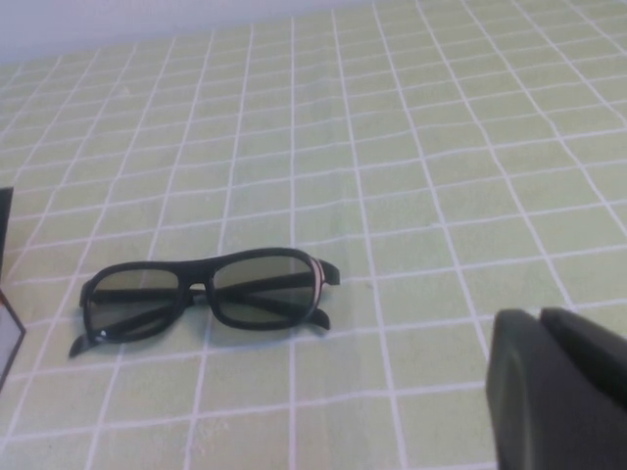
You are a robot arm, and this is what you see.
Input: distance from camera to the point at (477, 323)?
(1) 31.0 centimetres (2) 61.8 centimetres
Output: 1
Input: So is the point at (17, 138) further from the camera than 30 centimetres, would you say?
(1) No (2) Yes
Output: 2
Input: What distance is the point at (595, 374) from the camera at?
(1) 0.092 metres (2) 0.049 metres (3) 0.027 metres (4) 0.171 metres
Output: 1
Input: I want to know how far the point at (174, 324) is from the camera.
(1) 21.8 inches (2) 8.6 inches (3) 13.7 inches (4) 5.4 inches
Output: 3
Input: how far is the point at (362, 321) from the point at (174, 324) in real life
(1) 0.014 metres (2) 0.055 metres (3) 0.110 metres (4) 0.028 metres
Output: 3
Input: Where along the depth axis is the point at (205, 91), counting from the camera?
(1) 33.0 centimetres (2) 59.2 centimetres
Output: 2
